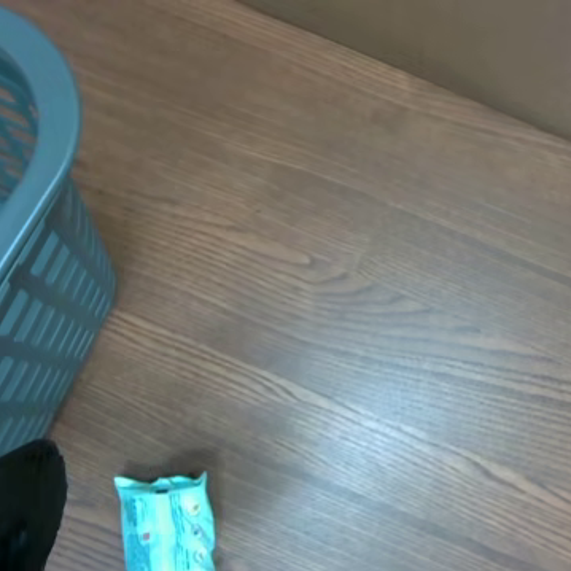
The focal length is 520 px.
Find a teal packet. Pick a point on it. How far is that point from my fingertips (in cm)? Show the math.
Where the fingertips would meet: pixel (326, 471), depth ≈ 9.5 cm
Teal packet: pixel (166, 506), depth ≈ 41.1 cm
Ahead = object depth - fingertip depth = 41.1 - 9.5 = 31.6 cm
Right of the fingertips ≈ -13.1 cm
Down from the fingertips ≈ 14.0 cm
Straight-line distance = √(ahead² + right² + down²) = √(31.6² + (-13.1)² + 14.0²) = 37.0 cm
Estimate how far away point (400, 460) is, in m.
0.48
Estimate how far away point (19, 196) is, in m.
0.22
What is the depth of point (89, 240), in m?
0.34
